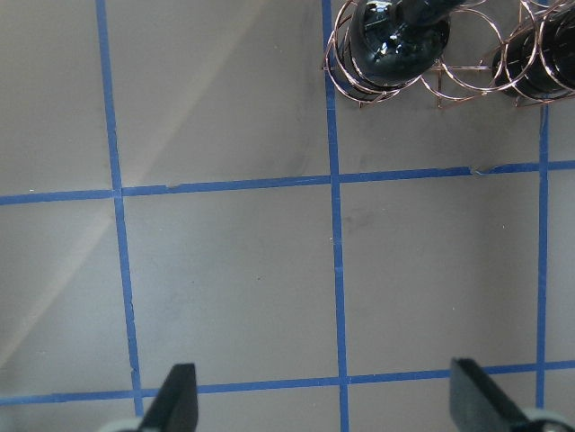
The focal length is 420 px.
Question: Where does the wine bottle near (398, 36) sit laterally compared with the fingertips?
A. left by 0.061 m
B. right by 0.061 m
Answer: B

Question: how far do I still have to push forward to be even with the wine bottle near (398, 36)
A. 0.135 m
B. 0.250 m
C. 0.464 m
Answer: A

Question: For the wine bottle near (398, 36), give the up-or-down offset from the gripper's boresight in the wrist image.
A. up by 0.168 m
B. down by 0.168 m
Answer: A

